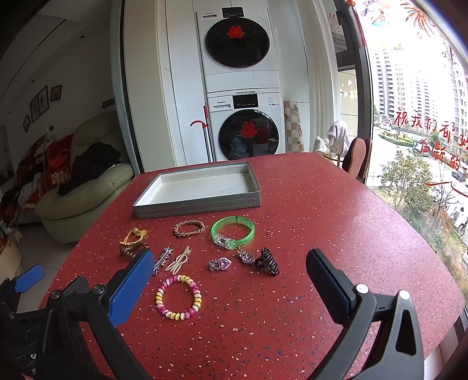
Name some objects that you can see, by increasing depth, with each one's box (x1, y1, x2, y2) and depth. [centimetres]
colorful beaded bracelet: [155, 275, 202, 320]; 22.1 cm
black hair claw clip: [254, 247, 280, 276]; 22.4 cm
brown coiled hair tie: [120, 241, 149, 259]; 27.1 cm
silver hair clip: [152, 246, 173, 276]; 27.2 cm
green bracelet: [211, 216, 254, 250]; 28.8 cm
yellow hair tie: [120, 227, 148, 246]; 32.1 cm
gray rectangular box: [133, 162, 261, 219]; 47.7 cm
white washing machine: [208, 88, 285, 161]; 134.1 cm

